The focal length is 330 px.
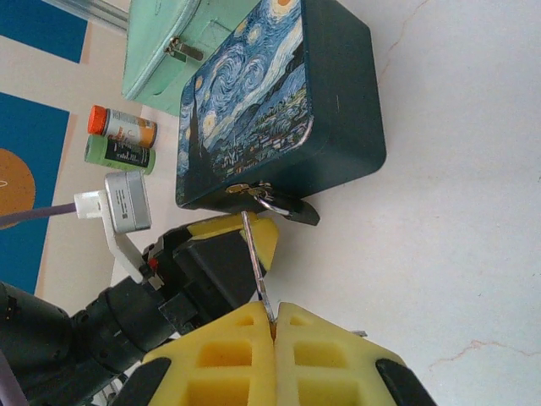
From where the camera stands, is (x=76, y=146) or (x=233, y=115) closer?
(x=233, y=115)

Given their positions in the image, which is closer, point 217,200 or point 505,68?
point 505,68

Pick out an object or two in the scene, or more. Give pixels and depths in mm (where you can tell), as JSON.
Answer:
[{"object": "key", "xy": [254, 255]}, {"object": "table", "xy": [456, 169], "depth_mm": 184}, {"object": "padlock", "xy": [296, 209], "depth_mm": 245}, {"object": "blue tin", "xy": [279, 101], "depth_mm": 200}]

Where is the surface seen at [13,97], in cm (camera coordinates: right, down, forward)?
(-49.7, -20.3, 64.1)

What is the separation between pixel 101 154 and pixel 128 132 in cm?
6.6

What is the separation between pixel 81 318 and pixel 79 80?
64.6cm

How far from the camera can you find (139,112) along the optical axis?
764mm

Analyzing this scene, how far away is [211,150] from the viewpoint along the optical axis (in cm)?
25.9

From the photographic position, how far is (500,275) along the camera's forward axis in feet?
0.523

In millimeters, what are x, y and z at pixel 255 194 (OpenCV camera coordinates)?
(-9, -5, 237)

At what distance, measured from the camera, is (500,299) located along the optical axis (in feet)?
0.519

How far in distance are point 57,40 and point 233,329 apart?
82.4 centimetres

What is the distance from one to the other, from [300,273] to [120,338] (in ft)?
0.453

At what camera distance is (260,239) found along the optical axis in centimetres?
23.7

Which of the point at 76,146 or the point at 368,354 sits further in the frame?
the point at 76,146

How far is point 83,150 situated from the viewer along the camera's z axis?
2.343ft

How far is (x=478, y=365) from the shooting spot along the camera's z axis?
161 mm

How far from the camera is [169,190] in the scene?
52.2 centimetres
